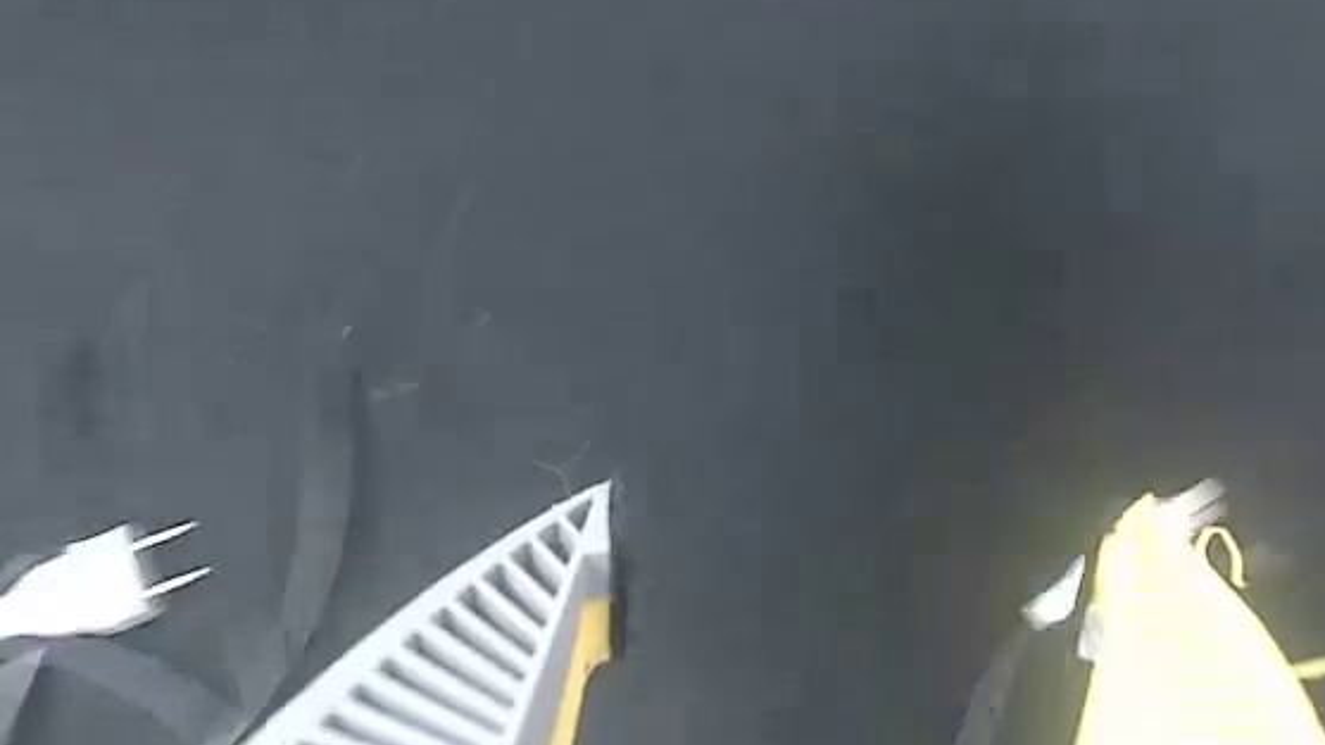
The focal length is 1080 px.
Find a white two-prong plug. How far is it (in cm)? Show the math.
Location: (96, 579)
Edges: (82, 538), (116, 635)
Size in the image = √((116 - 82)² + (635 - 538)²) = 103 px
True size ≈ 2.7 cm
Distance from the camera = focal length · true size / size in the image = 1080 · 2.7 / 103 = 28.3 cm
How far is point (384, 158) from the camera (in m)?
0.312
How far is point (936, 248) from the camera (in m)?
0.319
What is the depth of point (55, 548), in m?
0.287
